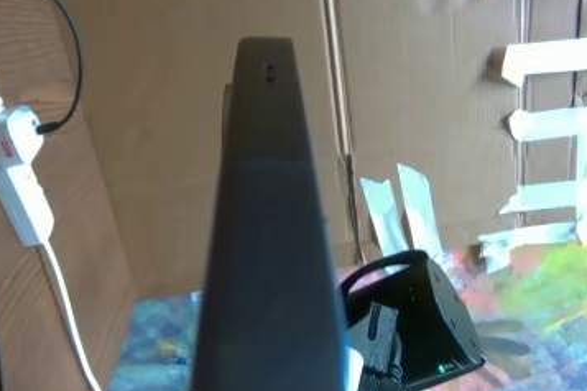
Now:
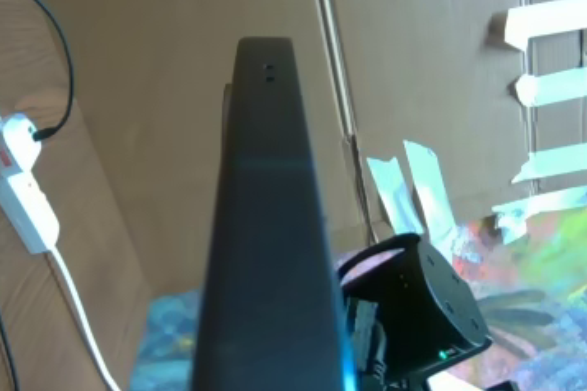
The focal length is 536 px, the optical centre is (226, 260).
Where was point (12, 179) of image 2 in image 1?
[11, 170]
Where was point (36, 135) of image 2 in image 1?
[39, 128]
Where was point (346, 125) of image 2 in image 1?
[342, 144]
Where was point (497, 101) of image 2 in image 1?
[490, 132]
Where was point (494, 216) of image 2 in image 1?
[479, 244]
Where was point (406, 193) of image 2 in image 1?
[397, 215]
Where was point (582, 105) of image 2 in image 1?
[571, 144]
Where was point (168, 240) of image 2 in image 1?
[158, 244]
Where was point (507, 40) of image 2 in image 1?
[504, 75]
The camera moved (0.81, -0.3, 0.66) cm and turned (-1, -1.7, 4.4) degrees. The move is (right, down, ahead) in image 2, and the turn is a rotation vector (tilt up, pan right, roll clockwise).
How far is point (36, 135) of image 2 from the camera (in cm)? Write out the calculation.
In image 1: (39, 128)
Lens distortion: small
Corrected for the turn = (39, 128) rotated by (1, 1.7, -4.4) degrees = (46, 134)
Parallax in x = 46 - 36 = 10 px
Pixels from centre = 46 - 226 = -180 px
Depth = (focal length * move right - pixels from centre * move ahead) / parallax = (536 * 0.81 - (-180) * 0.66) / 10 = (434.16 - (-118.8)) / 10 = 552.96 / 10 = 55.3 cm
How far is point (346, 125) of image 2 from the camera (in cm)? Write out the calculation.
In image 1: (342, 144)
Lens distortion: small
Corrected for the turn = (342, 144) rotated by (1, 1.7, -4.4) degrees = (350, 124)
Parallax in x = 350 - 346 = 4 px, too small to triangulate
Depth by eye ~ 90.5 cm
